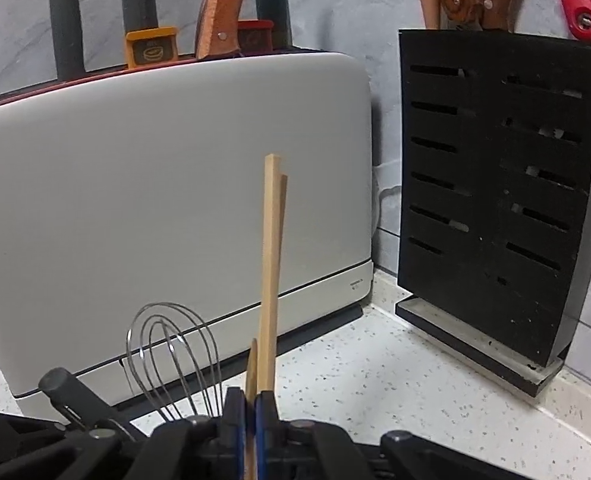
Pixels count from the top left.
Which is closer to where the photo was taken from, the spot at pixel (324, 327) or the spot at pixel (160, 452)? spot at pixel (160, 452)
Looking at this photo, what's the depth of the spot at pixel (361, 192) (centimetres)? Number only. 42.9
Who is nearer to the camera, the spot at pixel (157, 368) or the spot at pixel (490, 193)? spot at pixel (490, 193)
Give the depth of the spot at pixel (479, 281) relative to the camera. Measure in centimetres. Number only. 31.8
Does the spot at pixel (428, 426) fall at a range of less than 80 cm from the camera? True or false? True
